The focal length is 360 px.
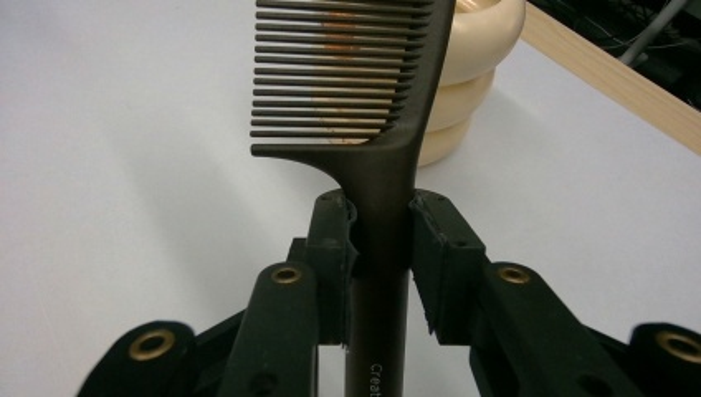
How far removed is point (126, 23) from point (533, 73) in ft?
1.049

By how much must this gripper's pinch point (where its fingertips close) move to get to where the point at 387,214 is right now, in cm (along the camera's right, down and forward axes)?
(0.0, -0.3, -3.0)

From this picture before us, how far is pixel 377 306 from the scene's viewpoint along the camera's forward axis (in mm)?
87

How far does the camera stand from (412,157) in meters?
0.082

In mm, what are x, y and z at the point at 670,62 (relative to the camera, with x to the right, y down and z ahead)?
(1230, -521, 1371)

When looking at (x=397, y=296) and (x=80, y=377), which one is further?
(x=80, y=377)

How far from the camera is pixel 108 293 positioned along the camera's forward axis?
17.0cm

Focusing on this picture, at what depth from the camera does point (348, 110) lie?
0.078 metres

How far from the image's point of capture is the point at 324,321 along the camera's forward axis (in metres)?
0.068

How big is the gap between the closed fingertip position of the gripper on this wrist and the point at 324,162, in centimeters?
3.9

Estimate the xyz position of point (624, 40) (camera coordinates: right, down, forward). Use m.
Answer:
(1.085, -0.623, 1.411)

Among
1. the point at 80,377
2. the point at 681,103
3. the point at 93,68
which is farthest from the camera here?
the point at 681,103

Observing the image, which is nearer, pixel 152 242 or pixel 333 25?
pixel 333 25

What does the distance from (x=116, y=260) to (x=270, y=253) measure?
0.076 metres

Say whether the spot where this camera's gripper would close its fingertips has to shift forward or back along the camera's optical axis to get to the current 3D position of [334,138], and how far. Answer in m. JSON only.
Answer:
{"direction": "back", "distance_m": 0.031}

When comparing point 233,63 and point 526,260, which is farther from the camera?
point 233,63

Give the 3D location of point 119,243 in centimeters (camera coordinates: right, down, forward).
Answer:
(-11.8, 2.4, 18.4)

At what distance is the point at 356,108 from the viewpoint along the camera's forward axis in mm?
78

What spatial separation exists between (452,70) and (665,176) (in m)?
0.194

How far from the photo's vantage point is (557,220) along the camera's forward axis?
0.707 ft

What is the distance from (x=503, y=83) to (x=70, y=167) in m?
0.296

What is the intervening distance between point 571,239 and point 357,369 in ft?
0.579

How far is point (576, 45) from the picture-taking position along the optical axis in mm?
351

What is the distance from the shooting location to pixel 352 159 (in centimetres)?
7.9

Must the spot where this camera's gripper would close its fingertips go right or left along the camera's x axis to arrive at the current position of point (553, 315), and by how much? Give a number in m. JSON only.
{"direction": "right", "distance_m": 0.023}

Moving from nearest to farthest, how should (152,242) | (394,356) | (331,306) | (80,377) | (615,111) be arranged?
(331,306) < (394,356) < (80,377) < (152,242) < (615,111)

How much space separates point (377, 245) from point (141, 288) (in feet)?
0.471
